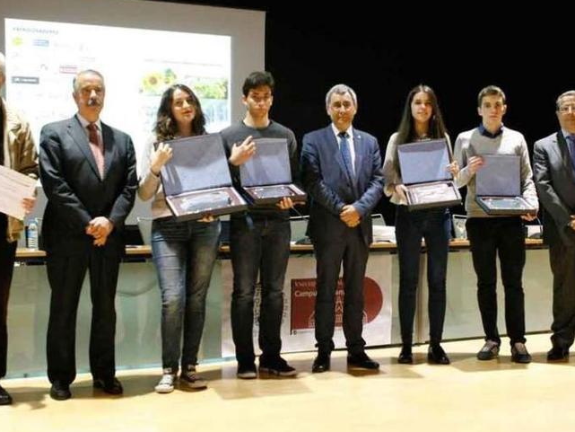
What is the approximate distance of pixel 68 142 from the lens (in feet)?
10.5

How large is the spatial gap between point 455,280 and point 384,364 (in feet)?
3.57

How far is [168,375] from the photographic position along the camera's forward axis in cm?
336

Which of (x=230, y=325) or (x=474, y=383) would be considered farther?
(x=230, y=325)

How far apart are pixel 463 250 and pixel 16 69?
3.65m

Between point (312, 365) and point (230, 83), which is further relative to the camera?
point (230, 83)

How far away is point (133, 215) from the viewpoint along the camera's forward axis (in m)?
6.09

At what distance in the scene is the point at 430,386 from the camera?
3363 mm

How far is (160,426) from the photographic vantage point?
9.11 feet

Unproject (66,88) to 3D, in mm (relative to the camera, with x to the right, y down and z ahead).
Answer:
(-1756, -1015, 5687)

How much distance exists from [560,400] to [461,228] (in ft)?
7.03

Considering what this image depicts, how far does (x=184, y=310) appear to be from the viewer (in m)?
3.40

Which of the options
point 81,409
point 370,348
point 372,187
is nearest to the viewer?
point 81,409

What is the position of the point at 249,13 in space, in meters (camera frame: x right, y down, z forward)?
(-0.34, -1.81, 6.31)

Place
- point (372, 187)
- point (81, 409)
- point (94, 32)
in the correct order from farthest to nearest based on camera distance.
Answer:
1. point (94, 32)
2. point (372, 187)
3. point (81, 409)

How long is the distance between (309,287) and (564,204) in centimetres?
157

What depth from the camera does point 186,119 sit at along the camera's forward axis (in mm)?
3366

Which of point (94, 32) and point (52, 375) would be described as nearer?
point (52, 375)

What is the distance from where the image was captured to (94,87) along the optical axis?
10.6 ft

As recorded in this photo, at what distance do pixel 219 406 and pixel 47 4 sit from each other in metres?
3.91

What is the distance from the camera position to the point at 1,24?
5.54 metres

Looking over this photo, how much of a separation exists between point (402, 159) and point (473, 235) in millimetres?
619

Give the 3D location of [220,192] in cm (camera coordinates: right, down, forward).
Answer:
(-31, -11, 329)
